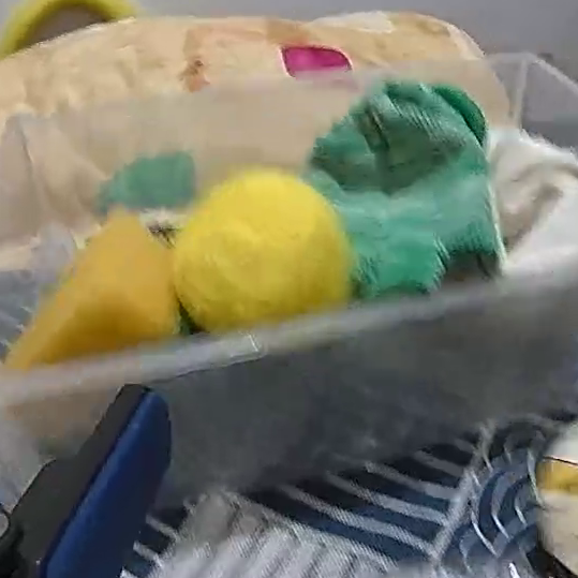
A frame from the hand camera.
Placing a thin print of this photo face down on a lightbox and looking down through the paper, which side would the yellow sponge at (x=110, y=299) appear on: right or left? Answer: Right.
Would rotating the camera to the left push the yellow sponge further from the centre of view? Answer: No.
